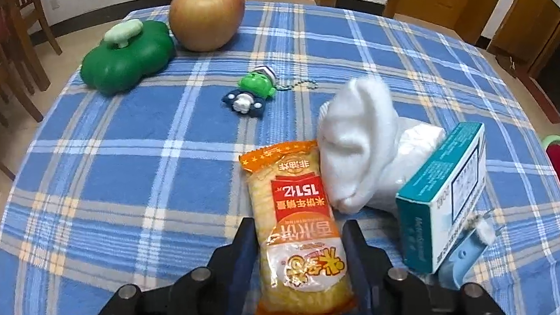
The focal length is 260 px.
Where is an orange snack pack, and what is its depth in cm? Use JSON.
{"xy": [300, 235], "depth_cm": 10.7}
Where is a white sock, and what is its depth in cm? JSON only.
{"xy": [361, 155], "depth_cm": 10.6}
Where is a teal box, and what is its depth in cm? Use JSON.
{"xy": [444, 197], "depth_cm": 10.4}
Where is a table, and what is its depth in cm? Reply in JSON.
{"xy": [117, 176], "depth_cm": 13.1}
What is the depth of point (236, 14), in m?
0.190
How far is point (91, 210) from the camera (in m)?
0.115
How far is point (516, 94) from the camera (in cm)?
146.6
